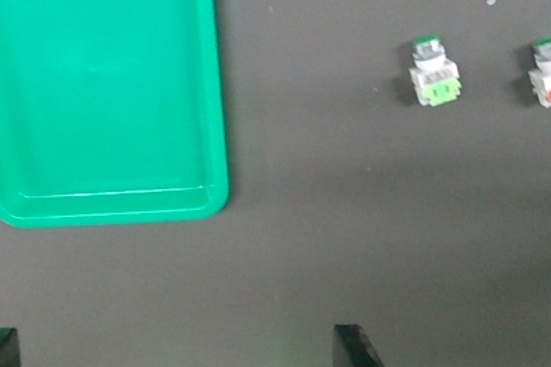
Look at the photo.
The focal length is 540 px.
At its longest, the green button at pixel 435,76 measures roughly 6 cm.
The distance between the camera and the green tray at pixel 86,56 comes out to 55 cm.
